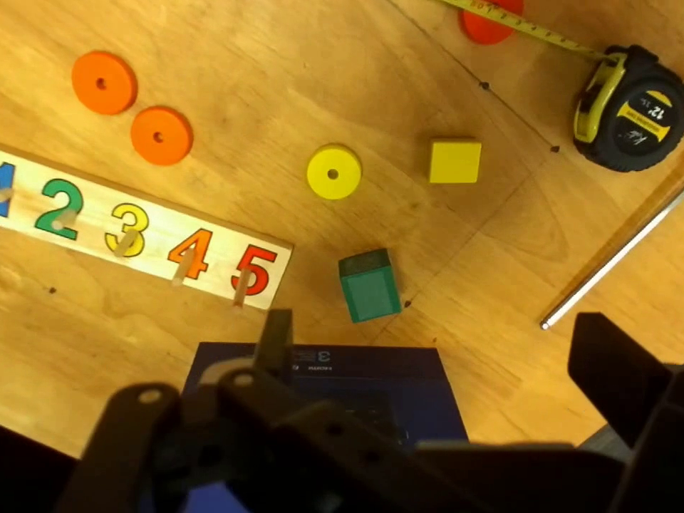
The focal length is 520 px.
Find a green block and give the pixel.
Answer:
(372, 293)

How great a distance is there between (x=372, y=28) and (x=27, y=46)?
20.8 centimetres

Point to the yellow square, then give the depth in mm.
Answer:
[455,162], 346 mm

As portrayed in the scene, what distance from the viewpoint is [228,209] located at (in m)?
0.36

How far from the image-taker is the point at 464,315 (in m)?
0.41

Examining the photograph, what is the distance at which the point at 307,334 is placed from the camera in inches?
16.28

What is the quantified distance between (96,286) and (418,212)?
0.24 m

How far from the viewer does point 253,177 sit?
0.36 meters

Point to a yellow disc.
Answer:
(335, 189)

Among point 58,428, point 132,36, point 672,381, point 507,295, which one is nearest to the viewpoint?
point 672,381

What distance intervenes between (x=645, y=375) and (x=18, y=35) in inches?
14.20

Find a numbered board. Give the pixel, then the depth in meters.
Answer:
[93, 219], 0.356 meters

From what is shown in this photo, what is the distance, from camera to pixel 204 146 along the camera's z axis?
34.5cm

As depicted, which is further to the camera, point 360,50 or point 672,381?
point 360,50

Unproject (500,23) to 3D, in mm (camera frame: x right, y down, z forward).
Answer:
(93, -138, 310)

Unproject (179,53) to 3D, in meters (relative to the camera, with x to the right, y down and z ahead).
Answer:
(-0.100, -0.124, 0.320)

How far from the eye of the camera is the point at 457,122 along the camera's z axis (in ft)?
1.14

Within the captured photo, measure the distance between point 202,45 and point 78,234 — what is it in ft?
0.51

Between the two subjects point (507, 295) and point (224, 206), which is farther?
point (507, 295)

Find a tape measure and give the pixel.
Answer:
(638,115)

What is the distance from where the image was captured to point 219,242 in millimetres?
364

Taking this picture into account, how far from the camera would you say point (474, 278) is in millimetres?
399
